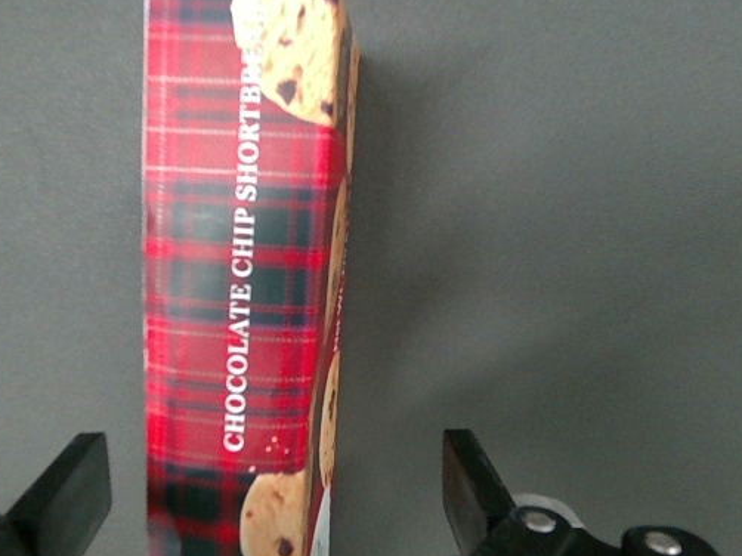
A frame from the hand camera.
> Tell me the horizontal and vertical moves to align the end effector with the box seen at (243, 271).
left by 0.3 cm, up by 5.5 cm
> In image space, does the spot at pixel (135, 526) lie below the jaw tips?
yes
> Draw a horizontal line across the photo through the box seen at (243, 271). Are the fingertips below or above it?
below
